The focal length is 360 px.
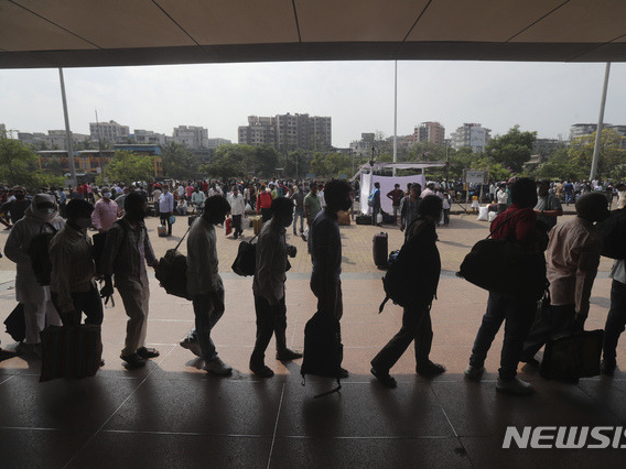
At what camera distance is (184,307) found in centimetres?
536

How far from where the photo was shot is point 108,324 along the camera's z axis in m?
4.71

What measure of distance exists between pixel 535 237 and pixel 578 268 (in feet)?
2.04

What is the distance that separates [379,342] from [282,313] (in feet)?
4.51

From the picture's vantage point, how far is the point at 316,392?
123 inches

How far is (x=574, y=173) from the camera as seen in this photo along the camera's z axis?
145 ft

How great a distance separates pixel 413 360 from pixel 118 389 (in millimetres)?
2814

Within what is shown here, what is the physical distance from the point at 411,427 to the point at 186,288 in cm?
222

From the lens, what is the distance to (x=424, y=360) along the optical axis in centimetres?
334

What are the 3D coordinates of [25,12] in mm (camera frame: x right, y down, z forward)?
(-2508, -1940, 3136)

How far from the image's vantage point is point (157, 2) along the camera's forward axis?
9.90 feet

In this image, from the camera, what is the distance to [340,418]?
2743 millimetres

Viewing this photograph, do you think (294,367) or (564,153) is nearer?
(294,367)

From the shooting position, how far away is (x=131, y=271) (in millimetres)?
3313

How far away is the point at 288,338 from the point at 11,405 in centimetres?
258

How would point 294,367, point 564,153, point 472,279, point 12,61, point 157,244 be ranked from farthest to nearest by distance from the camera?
point 564,153 > point 157,244 > point 12,61 > point 294,367 > point 472,279

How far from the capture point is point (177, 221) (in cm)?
1750

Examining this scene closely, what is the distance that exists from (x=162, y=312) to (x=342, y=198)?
11.6 ft

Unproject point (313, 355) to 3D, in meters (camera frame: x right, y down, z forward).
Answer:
(0.01, 1.02, 3.02)

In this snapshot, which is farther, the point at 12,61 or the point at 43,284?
the point at 12,61

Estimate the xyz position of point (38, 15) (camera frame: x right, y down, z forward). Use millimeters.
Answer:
(-2455, -1953, 3204)

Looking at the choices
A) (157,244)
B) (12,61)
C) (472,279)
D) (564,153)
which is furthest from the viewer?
(564,153)

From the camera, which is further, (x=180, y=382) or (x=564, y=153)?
(x=564, y=153)
